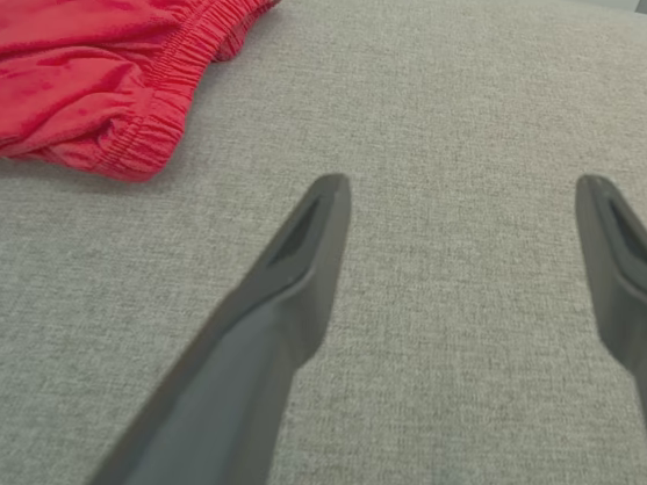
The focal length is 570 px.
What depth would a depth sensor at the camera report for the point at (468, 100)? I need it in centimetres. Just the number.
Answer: 26.8
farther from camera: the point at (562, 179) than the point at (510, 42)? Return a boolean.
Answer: false
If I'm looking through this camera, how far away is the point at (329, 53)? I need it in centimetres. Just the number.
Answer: 29.2
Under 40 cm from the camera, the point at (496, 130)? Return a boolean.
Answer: true
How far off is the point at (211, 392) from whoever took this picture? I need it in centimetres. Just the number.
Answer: 7.2
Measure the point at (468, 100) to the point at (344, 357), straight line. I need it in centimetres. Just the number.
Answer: 14.9
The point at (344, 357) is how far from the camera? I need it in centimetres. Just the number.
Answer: 18.4
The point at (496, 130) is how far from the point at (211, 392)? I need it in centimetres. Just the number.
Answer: 21.4
